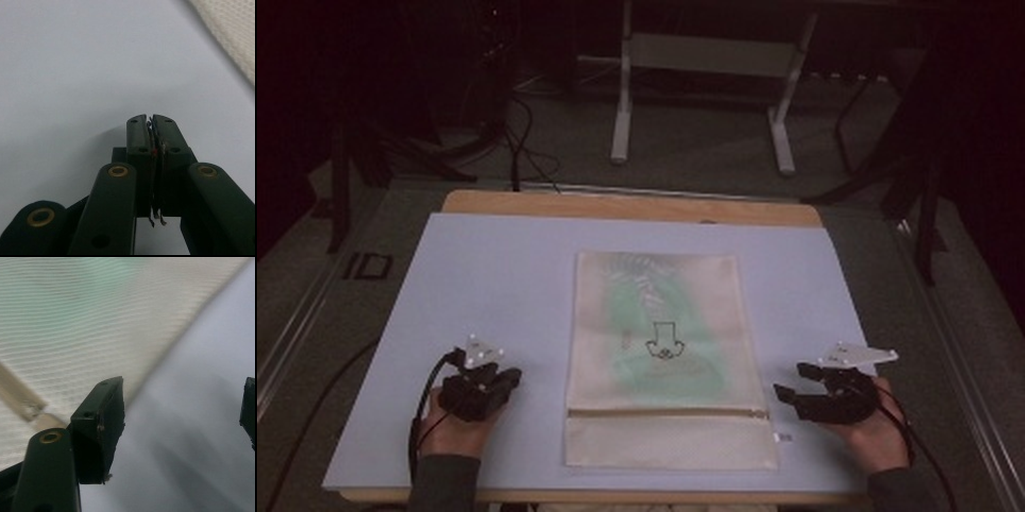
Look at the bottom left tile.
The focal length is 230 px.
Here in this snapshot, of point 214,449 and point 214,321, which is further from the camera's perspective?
point 214,321

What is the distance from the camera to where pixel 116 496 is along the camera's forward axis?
0.401ft

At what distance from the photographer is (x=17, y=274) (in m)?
0.214

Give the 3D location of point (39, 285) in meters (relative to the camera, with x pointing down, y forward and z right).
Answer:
(-0.083, 0.204, -0.072)

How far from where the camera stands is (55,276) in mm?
206

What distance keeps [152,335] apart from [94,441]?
105 mm

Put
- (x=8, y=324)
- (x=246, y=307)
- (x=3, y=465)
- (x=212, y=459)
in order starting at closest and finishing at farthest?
1. (x=212, y=459)
2. (x=3, y=465)
3. (x=246, y=307)
4. (x=8, y=324)

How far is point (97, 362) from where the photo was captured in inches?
6.25

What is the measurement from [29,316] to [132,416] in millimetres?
117

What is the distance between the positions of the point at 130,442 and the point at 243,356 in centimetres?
9.2

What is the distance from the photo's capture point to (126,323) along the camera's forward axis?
0.557 ft

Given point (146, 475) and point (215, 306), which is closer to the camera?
point (146, 475)

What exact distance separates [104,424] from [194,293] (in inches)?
5.43

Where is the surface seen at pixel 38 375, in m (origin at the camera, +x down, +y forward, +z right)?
(-0.006, 0.162, -0.058)

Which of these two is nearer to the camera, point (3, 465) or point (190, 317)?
point (3, 465)

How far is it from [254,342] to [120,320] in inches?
3.79

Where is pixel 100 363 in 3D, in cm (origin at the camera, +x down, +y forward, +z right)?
(-1.4, 15.8, -1.7)

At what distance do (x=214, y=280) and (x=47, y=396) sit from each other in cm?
15.0

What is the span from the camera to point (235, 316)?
16.0 cm

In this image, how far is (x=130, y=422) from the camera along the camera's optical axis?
139 millimetres

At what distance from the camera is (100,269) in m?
0.201

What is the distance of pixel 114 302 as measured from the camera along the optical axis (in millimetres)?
181

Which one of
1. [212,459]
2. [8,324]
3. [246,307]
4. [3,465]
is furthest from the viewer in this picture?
[8,324]
